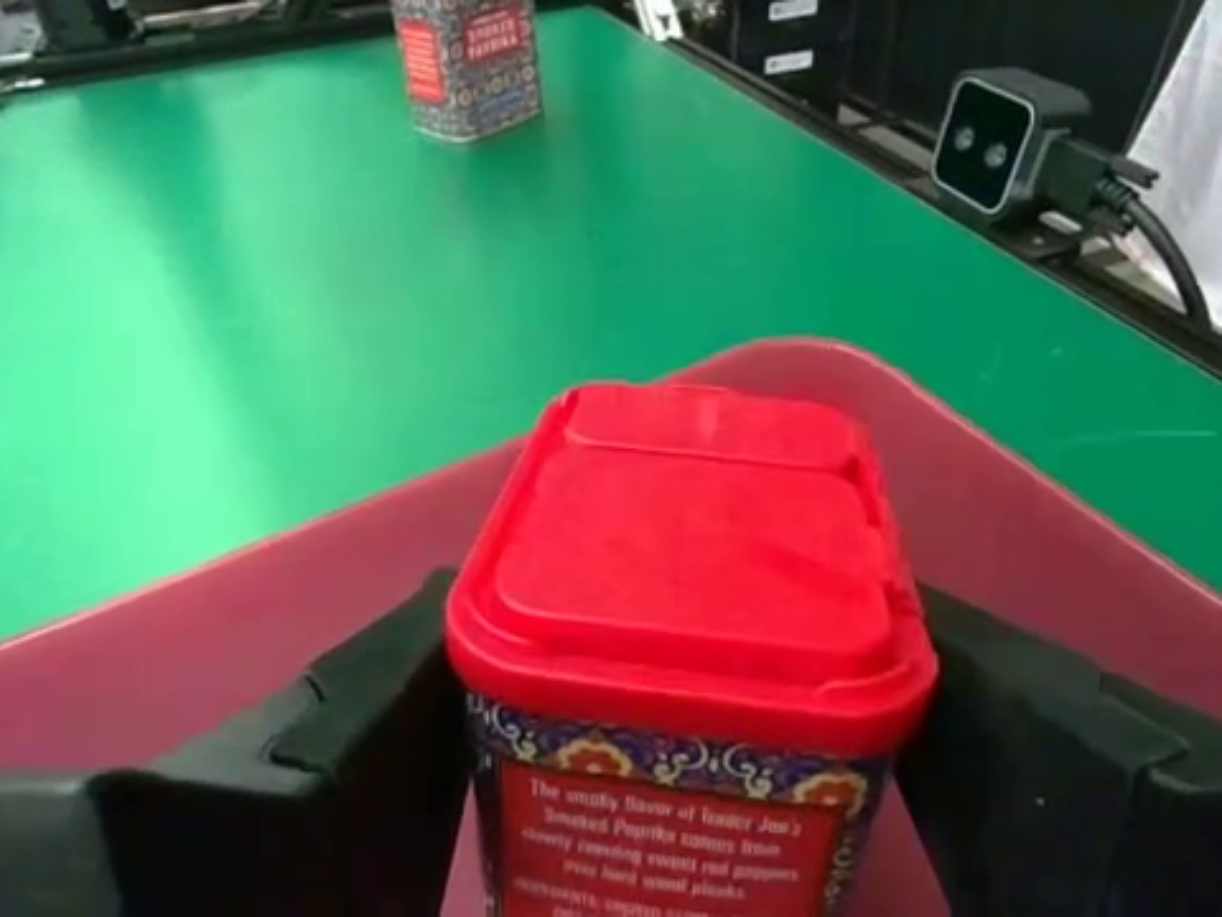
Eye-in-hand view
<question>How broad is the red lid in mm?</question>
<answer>42</answer>
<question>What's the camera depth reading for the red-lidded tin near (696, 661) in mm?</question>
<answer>71</answer>
